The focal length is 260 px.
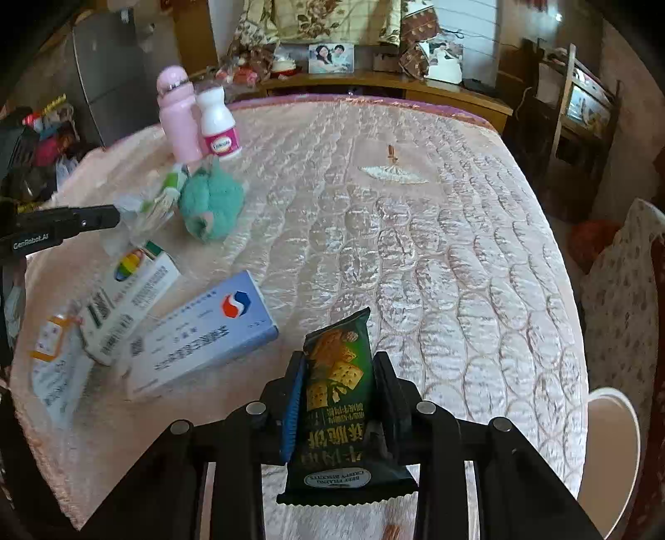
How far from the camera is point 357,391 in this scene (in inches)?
3.57

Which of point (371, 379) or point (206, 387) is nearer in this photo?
point (371, 379)

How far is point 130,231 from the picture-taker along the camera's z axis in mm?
163

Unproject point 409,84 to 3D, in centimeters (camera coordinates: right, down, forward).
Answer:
(35.4, -99.6, 86.9)

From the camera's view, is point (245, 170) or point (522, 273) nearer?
point (522, 273)

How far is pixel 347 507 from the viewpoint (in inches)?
3.79

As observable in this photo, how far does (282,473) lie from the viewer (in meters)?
0.108

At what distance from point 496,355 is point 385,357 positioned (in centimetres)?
8.7

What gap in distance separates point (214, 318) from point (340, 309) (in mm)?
78

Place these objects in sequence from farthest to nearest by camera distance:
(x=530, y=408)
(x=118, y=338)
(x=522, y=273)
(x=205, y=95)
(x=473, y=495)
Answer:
(x=205, y=95) → (x=522, y=273) → (x=118, y=338) → (x=530, y=408) → (x=473, y=495)

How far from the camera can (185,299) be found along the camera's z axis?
0.565 ft

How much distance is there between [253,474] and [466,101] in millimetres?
1393

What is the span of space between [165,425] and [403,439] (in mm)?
143

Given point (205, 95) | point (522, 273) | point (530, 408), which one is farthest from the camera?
point (205, 95)

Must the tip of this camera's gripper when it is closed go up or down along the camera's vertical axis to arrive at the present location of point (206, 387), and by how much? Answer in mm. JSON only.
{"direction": "down", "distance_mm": 20}

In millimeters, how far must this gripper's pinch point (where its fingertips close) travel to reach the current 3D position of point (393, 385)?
45

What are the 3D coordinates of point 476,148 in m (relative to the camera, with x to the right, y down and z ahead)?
(0.221, -0.228, 0.307)

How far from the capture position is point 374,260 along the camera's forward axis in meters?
0.184

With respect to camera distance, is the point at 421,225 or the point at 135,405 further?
the point at 421,225

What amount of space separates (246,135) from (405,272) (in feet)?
1.204

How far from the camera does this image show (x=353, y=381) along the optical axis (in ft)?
0.307

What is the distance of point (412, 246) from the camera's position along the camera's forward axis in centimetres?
19.0

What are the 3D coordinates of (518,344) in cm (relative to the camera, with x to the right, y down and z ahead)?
(12.4, 3.3, 13.9)

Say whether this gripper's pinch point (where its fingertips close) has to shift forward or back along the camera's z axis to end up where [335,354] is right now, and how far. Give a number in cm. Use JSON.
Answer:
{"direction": "back", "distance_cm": 2.5}

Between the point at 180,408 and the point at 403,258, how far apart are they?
185 millimetres

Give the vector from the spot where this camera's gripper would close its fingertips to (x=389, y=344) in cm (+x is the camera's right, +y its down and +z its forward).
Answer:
(3.1, -0.7, 1.8)

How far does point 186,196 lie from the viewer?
176mm
